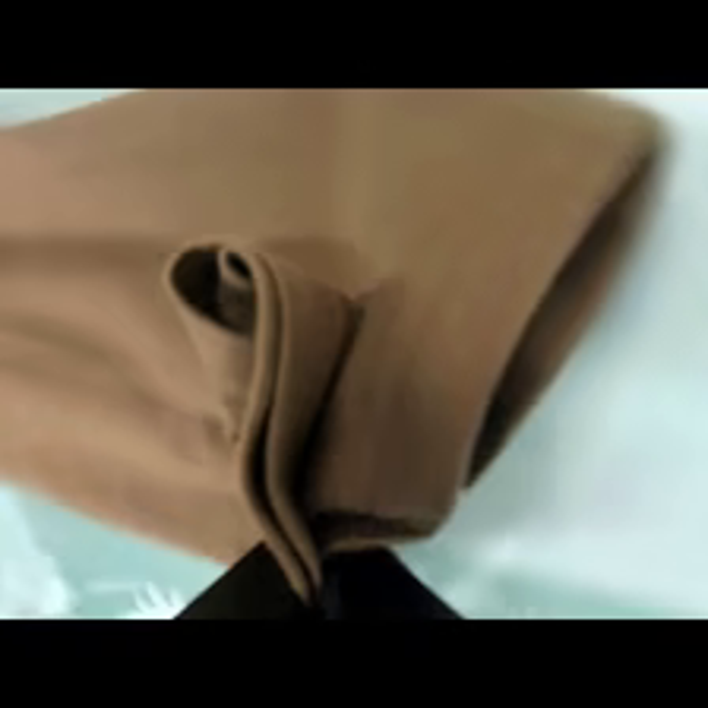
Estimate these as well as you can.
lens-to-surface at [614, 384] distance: 16.7 centimetres
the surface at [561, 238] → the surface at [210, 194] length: 10.2 centimetres
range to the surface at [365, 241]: 18.8 centimetres
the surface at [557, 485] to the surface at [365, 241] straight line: 8.2 centimetres
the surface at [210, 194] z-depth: 21.1 centimetres
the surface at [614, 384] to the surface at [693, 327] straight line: 2.4 centimetres
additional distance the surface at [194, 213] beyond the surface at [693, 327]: 6.8 centimetres
